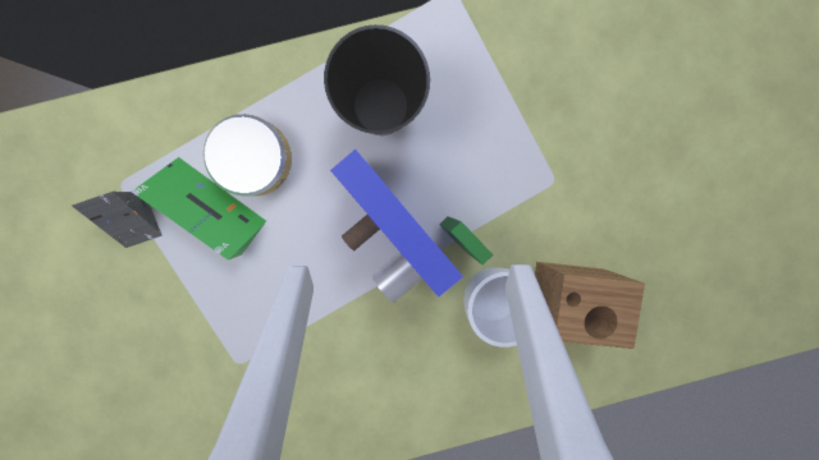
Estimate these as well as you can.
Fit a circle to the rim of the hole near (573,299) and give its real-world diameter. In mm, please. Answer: 15 millimeters.
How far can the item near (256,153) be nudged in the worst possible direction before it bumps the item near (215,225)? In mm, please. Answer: 8 millimeters.
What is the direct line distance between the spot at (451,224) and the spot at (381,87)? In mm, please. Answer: 174 millimeters.
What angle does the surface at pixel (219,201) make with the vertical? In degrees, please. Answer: 52 degrees.
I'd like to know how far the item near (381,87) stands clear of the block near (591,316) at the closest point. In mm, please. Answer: 211 millimeters.
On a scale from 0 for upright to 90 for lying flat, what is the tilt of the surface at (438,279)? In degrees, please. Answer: 90 degrees.
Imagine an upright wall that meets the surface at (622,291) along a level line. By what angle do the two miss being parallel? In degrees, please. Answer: 90 degrees.
